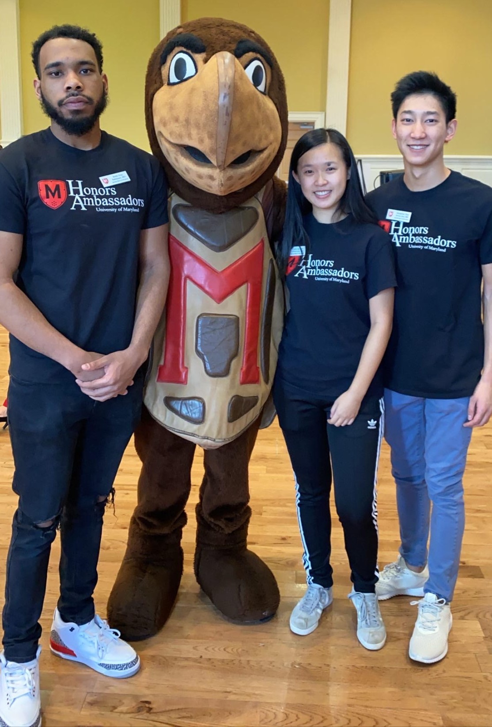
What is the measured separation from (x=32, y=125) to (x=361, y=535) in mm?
6729

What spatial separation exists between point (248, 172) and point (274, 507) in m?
1.34

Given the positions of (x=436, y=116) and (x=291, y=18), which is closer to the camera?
(x=436, y=116)

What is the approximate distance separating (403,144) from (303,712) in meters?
1.30

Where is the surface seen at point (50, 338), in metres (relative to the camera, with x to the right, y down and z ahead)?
(-0.38, -0.05, 1.24)

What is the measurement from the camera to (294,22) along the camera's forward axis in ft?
21.0

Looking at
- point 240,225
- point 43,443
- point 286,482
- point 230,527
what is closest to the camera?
point 43,443

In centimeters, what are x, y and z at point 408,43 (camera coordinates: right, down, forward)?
(162, -319, 637)

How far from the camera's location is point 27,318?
1.23 m

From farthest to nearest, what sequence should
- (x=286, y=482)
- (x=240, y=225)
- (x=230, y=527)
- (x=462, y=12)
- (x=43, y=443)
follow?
(x=462, y=12), (x=286, y=482), (x=230, y=527), (x=240, y=225), (x=43, y=443)

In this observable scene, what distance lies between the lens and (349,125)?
6.61 m

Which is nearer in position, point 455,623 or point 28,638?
point 28,638

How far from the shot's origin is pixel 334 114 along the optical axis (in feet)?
21.4

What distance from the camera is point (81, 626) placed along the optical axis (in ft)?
5.07

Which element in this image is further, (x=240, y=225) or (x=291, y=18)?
(x=291, y=18)

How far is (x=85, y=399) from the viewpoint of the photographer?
1328 millimetres

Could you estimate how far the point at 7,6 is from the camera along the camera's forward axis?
21.6 ft

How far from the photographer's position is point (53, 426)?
1297 mm

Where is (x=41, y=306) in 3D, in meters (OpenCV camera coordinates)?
(-0.41, -0.11, 1.28)

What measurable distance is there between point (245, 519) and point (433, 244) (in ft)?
3.06

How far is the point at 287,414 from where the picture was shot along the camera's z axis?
1552mm

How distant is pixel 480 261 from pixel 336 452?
554mm

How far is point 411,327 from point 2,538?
1.47m
